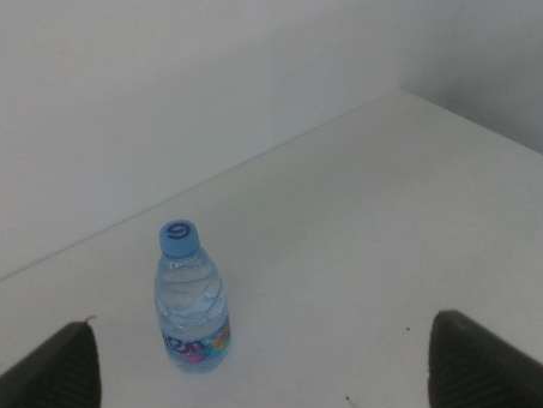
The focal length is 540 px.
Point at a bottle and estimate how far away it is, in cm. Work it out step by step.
Position in the image: (189, 294)
Opposite edges: (155, 301), (223, 290)
Span in pixels = sqrt((223 - 155)**2 + (301 - 290)**2) = 69 px
Physical span ~ 6.1 cm
Depth = focal length * physical span / span in pixels = 540 * 6.1 / 69 = 47.7 cm
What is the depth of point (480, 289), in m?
0.572
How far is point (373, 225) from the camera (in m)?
0.661
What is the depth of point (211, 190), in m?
0.743
